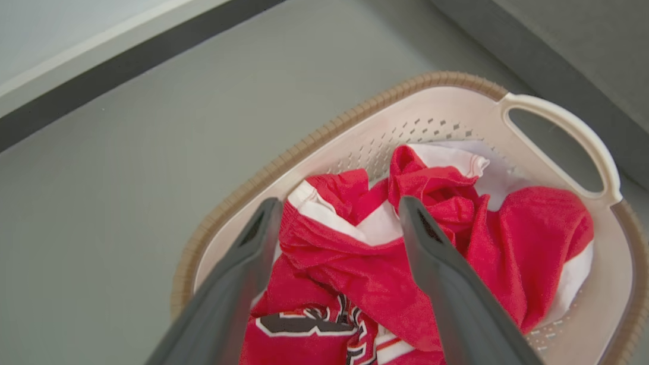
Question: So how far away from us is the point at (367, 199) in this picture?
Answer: Approximately 10.0 in.

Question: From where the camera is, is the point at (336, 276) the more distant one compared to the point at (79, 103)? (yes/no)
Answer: no

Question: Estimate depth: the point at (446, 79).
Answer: Close to 9.0 in.

